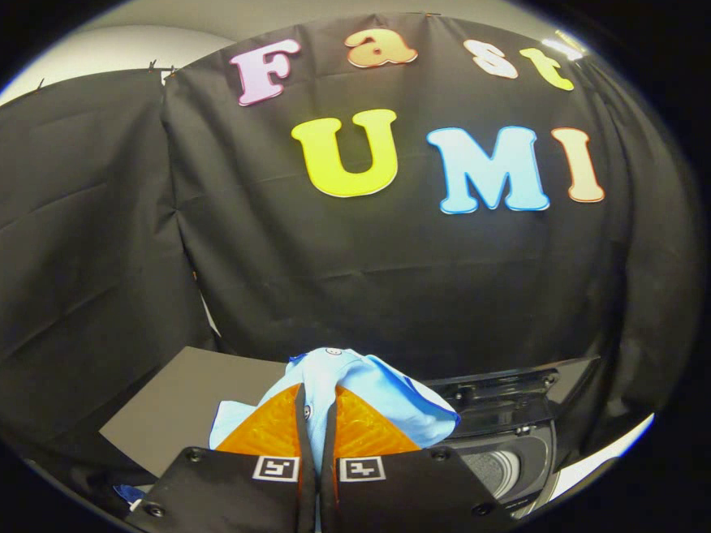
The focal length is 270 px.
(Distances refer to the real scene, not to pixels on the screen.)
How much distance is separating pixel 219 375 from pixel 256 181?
2.202 feet

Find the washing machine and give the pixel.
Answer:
[510,439]

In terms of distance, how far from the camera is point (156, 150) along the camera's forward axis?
66.0cm

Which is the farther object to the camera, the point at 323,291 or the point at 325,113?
the point at 323,291

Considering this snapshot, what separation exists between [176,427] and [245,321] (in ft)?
2.33

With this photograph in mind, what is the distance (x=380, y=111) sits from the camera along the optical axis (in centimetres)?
67.7

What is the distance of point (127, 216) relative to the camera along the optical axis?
60.3cm

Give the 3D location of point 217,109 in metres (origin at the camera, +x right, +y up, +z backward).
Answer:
(-0.446, 0.638, -0.674)

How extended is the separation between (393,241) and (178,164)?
80.5 centimetres

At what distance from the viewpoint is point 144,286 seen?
66.3 centimetres

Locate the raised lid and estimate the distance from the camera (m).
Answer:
(518,383), 0.296 m

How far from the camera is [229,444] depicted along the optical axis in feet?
0.21

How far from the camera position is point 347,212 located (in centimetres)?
81.1

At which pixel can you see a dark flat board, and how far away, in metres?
[177, 406], 0.304 metres

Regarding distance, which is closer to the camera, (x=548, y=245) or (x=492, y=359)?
(x=548, y=245)

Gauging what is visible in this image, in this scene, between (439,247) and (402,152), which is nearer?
(402,152)

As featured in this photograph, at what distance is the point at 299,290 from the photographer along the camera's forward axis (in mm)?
905

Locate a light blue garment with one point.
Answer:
[379, 391]

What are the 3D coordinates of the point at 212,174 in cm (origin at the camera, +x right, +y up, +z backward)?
(-46.8, 36.5, -75.1)

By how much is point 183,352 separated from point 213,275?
0.47 m

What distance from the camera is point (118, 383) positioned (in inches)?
20.66
